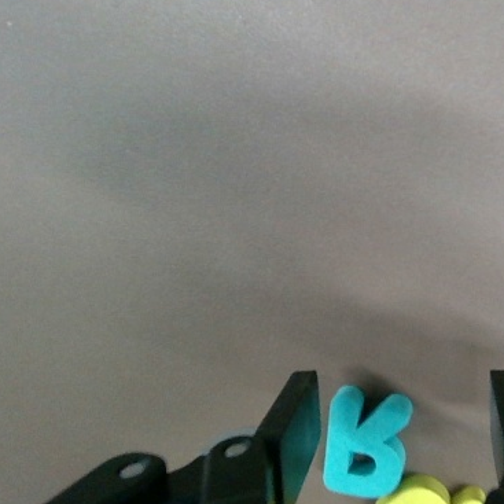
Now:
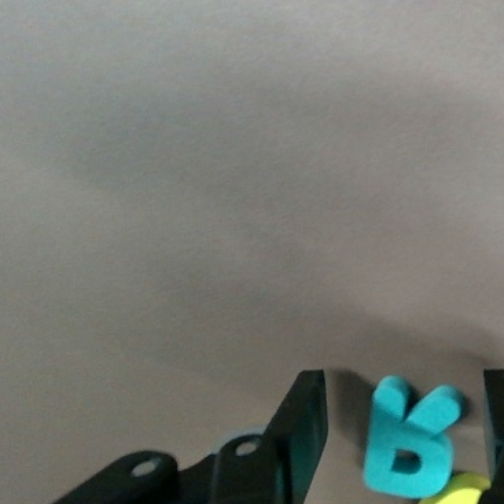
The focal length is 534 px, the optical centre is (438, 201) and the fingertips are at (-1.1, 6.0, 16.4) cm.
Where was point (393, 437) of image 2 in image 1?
[349, 441]
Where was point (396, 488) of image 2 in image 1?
[352, 489]
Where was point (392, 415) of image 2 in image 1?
[348, 421]
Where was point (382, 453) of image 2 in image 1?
[339, 457]
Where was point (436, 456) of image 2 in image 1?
[388, 459]
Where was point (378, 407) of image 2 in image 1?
[335, 413]
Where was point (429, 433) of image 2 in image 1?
[382, 437]
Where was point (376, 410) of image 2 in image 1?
[333, 416]
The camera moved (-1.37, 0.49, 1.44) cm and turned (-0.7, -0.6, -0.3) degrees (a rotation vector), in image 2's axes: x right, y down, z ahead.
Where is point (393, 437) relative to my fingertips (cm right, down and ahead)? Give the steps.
Same point in image 1: (349, 441)
Lens distortion: small
Corrected for the turn = (349, 441) rotated by (0.7, 0.6, 0.3) degrees = (354, 432)
Parallax in x = 354 - 393 = -39 px
Pixels from centre = 354 - 438 = -84 px
Depth = (focal length * move right - pixels from centre * move ahead) / parallax = (534 * (-1.37) - (-84) * 1.44) / (-39) = (-731.58 - (-120.96)) / (-39) = -610.62 / (-39) = 15.7 cm
Right of the camera = (x - centre x) * depth / focal length = (393 - 438) * 15.7 / 534 = -1.3 cm
Down from the camera = (y - centre y) * depth / focal length = (437 - 201) * 15.7 / 534 = 6.9 cm
Offset = (right, down, depth) - fingertips = (-1.3, 6.9, 15.7) - (-1.1, 6.0, 16.4) = (-0.2, 0.9, -0.7) cm
Is that point where the fingertips would close? yes
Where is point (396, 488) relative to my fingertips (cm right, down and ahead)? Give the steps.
Same point in image 1: (352, 489)
Lens distortion: small
Corrected for the turn = (352, 489) rotated by (0.7, 0.6, 0.3) degrees = (357, 480)
Parallax in x = 357 - 396 = -39 px
Pixels from centre = 357 - 438 = -81 px
Depth = (focal length * move right - pixels from centre * move ahead) / parallax = (534 * (-1.37) - (-81) * 1.44) / (-39) = (-731.58 - (-116.64)) / (-39) = -614.94 / (-39) = 15.8 cm
Right of the camera = (x - centre x) * depth / focal length = (396 - 438) * 15.8 / 534 = -1.2 cm
Down from the camera = (y - centre y) * depth / focal length = (488 - 201) * 15.8 / 534 = 8.5 cm
Offset = (right, down, depth) - fingertips = (-1.2, 8.5, 15.8) - (-1.1, 6.0, 16.4) = (-0.1, 2.5, -0.6) cm
Is that point where the fingertips would close? no
